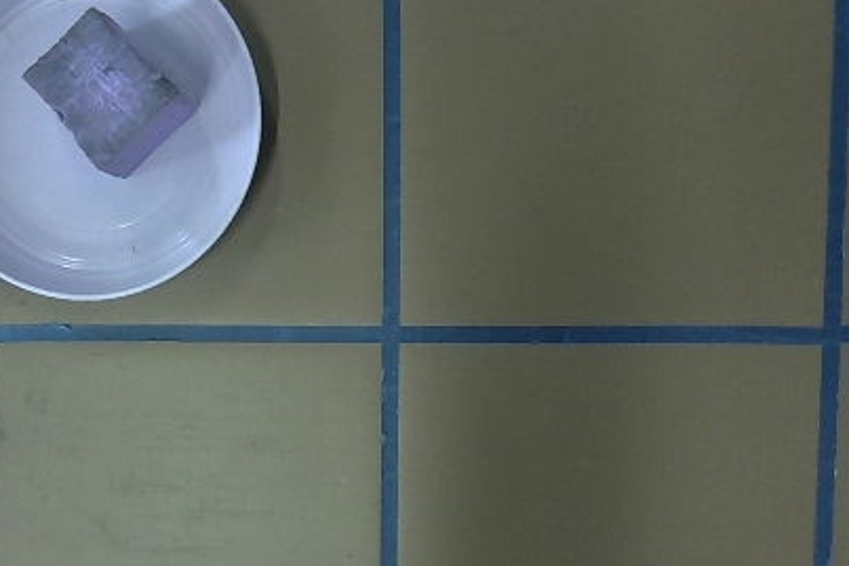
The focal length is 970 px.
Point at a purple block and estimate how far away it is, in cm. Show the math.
Location: (121, 108)
Edge pixels: (56, 44), (156, 146)
Size in pixels = √((156 − 56)² + (146 − 44)²) = 143 px
True size ≈ 7.2 cm
Distance from the camera = focal length × true size ÷ size in pixels = 970 × 7.2 ÷ 143 = 48.8 cm
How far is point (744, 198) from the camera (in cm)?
53.2
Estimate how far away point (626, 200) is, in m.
0.538
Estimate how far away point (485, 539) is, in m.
0.557
